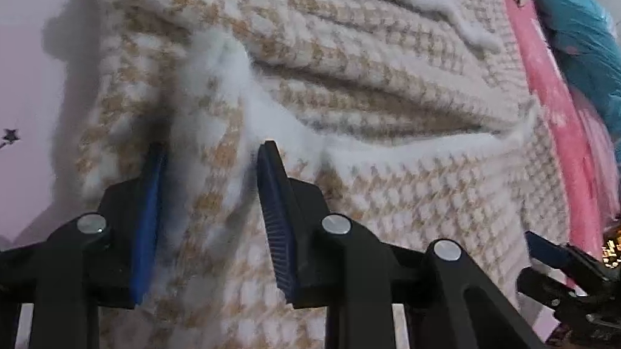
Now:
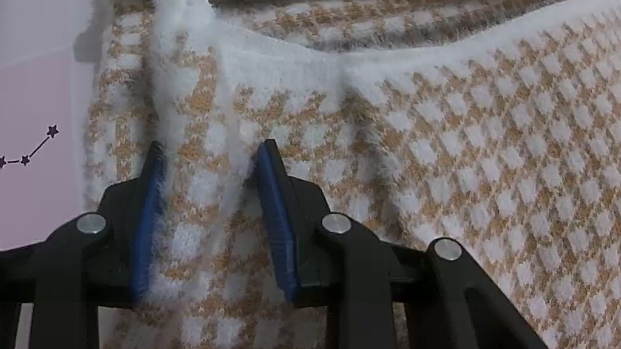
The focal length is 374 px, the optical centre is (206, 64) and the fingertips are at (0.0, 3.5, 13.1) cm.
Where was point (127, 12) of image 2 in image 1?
[145, 31]
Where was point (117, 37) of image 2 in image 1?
[131, 58]
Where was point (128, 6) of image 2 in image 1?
[145, 24]
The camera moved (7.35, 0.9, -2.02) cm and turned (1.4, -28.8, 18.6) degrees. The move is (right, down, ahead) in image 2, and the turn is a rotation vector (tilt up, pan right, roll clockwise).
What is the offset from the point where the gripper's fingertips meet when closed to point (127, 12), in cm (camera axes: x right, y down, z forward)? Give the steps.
Match in image 1: (145, 31)
Lens distortion: small
With the camera's turn undone = (145, 31) rotated by (-1.4, 28.8, -18.6) degrees = (329, 29)
Disparity in x = 329 - 127 = 202 px
Pixels from centre = 329 - 206 = 123 px
Depth = (focal length × move right - pixels from centre × move ahead) / disparity = (374 × 7.35 - 123 × (-2.02)) / 202 = (2748.9 - (-248.46)) / 202 = 2997.36 / 202 = 14.8 cm
Right of the camera = (x - centre x) × depth / focal length = (127 - 206) × 14.8 / 374 = -3.1 cm
Down from the camera = (y - centre y) × depth / focal length = (12 - 64) × 14.8 / 374 = -2.1 cm
Offset = (right, down, depth) - fingertips = (-3.1, -2.1, 14.8) - (0.0, 3.5, 13.1) = (-3.1, -5.6, 1.7) cm
Between the fingers? no
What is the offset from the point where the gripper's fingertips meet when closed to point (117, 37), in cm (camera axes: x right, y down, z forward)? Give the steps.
Match in image 1: (131, 58)
Lens distortion: small
With the camera's turn undone = (131, 58) rotated by (-1.4, 28.8, -18.6) degrees = (324, 61)
Disparity in x = 324 - 117 = 207 px
Pixels from centre = 324 - 206 = 118 px
Depth = (focal length × move right - pixels from centre × move ahead) / disparity = (374 × 7.35 - 118 × (-2.02)) / 207 = (2748.9 - (-238.36)) / 207 = 2987.26 / 207 = 14.4 cm
Right of the camera = (x - centre x) × depth / focal length = (117 - 206) × 14.4 / 374 = -3.4 cm
Down from the camera = (y - centre y) × depth / focal length = (37 - 64) × 14.4 / 374 = -1.0 cm
Offset = (right, down, depth) - fingertips = (-3.4, -1.0, 14.4) - (0.0, 3.5, 13.1) = (-3.4, -4.5, 1.3) cm
Between the fingers? no
